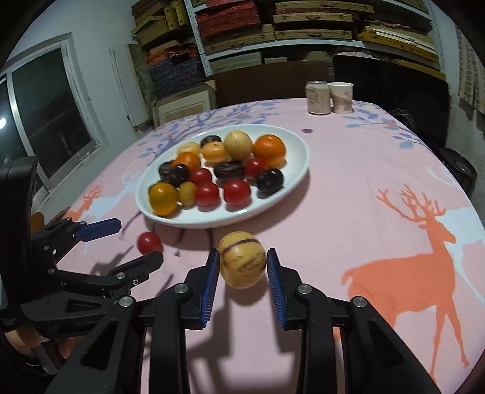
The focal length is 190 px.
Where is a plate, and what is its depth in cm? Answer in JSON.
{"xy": [299, 147], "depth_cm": 24.8}
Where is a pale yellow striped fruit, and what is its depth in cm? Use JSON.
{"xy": [243, 256], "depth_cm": 11.3}
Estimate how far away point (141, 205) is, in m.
0.205
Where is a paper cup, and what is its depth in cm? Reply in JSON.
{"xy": [341, 91], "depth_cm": 35.7}
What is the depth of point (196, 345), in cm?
11.4
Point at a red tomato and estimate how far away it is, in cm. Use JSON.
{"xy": [206, 195], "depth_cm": 20.7}
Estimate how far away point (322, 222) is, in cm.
17.8
